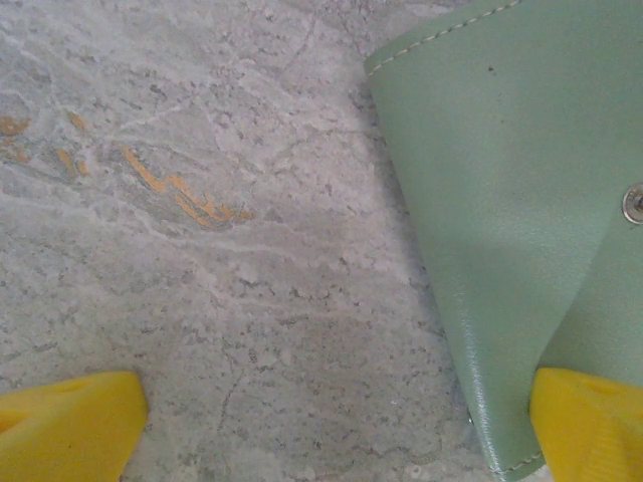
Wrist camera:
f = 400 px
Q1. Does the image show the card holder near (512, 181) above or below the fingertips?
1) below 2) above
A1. 2

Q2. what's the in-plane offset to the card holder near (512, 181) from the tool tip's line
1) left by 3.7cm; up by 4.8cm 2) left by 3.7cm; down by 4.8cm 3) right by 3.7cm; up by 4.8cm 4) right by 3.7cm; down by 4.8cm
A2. 3

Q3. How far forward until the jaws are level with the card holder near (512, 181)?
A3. 1.0cm

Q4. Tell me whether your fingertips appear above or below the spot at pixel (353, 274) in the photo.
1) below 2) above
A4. 1

